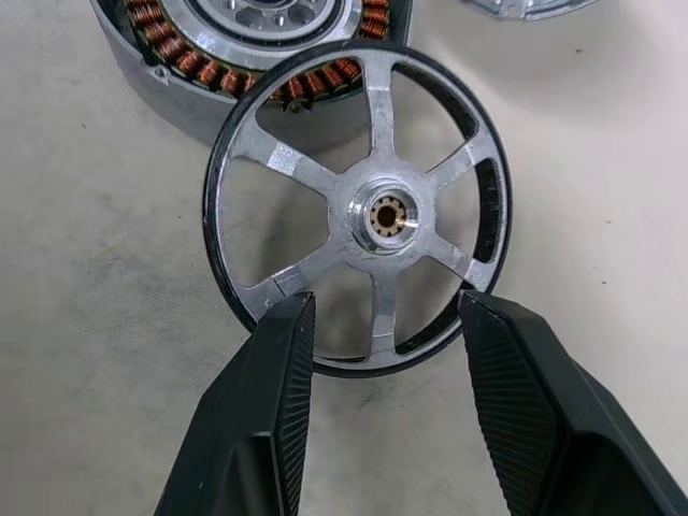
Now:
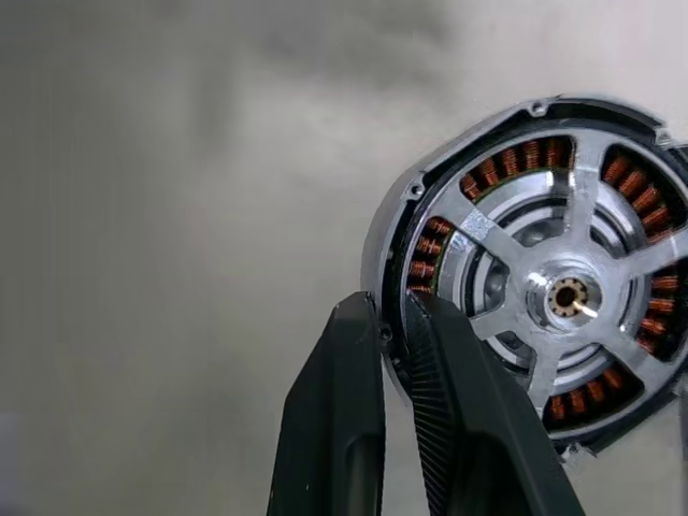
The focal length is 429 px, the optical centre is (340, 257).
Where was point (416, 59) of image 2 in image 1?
out of view
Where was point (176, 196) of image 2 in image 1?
out of view
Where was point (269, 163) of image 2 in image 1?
out of view
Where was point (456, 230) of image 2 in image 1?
moved
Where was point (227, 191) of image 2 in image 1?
out of view
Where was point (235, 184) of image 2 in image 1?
out of view
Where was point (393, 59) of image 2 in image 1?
out of view
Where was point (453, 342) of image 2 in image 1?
on the gripper
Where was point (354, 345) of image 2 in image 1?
on the gripper
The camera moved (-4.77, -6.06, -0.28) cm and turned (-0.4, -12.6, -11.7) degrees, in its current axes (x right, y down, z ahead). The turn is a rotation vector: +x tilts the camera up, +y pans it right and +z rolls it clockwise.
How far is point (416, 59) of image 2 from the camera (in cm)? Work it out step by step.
Match in image 1: out of view, so can't triangulate
Depth ~ 15.5 cm
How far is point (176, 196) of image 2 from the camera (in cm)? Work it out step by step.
Match in image 1: out of view, so can't triangulate
Depth ~ 14.2 cm
